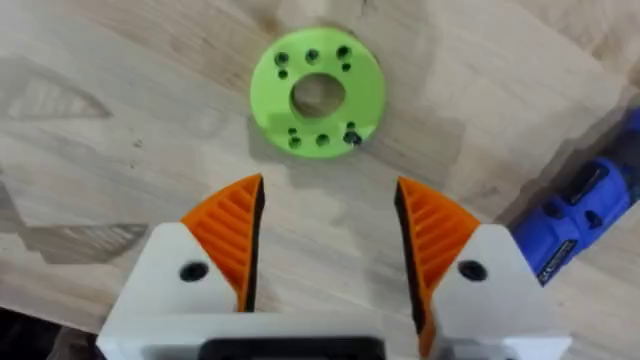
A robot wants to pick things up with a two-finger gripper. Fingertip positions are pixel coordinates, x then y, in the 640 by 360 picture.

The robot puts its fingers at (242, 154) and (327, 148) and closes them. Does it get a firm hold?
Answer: No

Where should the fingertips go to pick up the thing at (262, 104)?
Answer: [[250, 119], [374, 133]]

